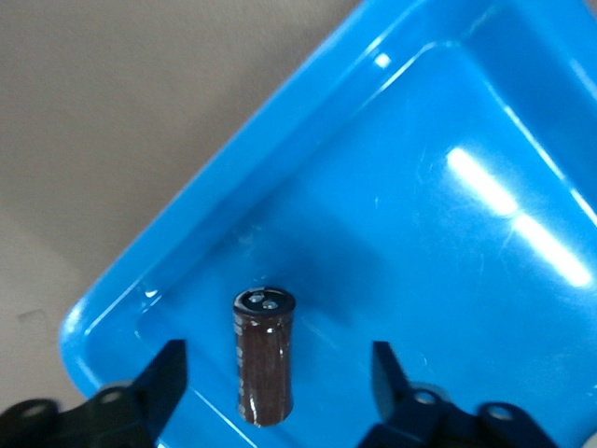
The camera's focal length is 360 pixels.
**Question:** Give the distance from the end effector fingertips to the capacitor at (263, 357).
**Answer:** 8 mm

